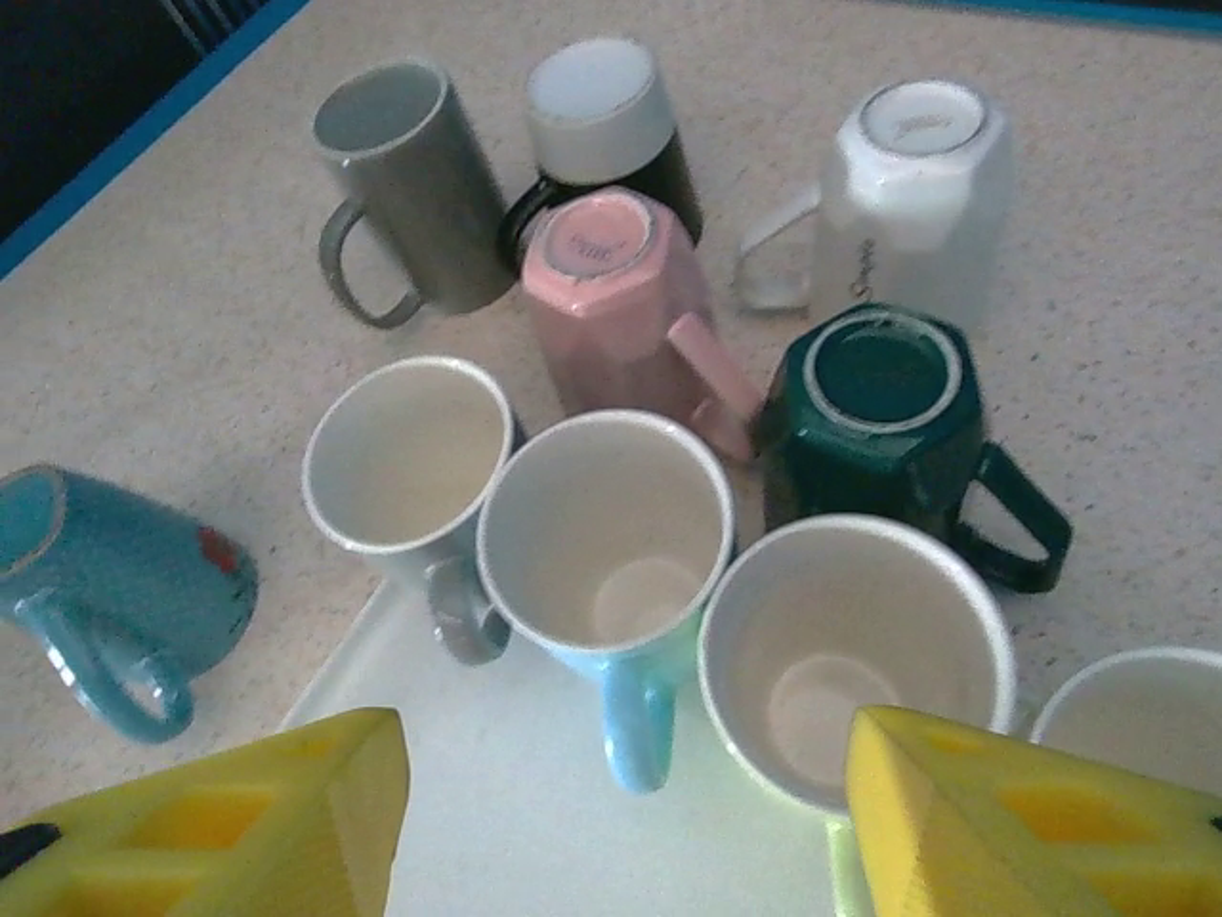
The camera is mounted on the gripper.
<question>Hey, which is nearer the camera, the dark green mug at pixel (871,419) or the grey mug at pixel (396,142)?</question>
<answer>dark green mug</answer>
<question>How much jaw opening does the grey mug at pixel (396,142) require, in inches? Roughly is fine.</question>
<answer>3</answer>
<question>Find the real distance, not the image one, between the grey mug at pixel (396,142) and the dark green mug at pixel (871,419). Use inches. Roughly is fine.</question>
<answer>10</answer>
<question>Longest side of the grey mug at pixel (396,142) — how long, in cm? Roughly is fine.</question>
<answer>12</answer>
